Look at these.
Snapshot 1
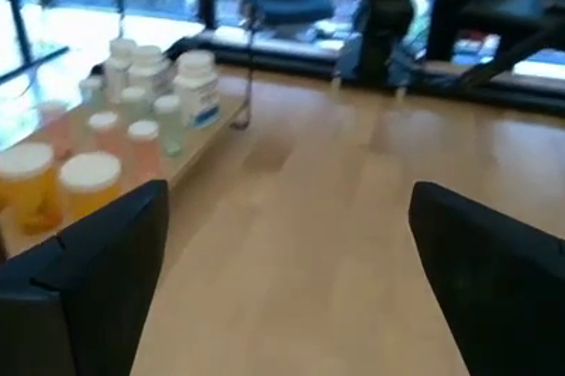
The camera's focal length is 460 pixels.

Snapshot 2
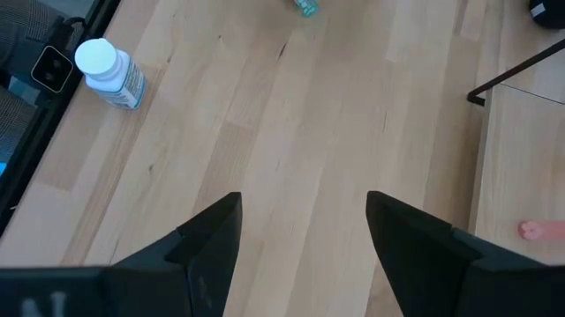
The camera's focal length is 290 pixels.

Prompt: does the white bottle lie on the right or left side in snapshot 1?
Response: left

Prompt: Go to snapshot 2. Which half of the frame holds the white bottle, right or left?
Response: left

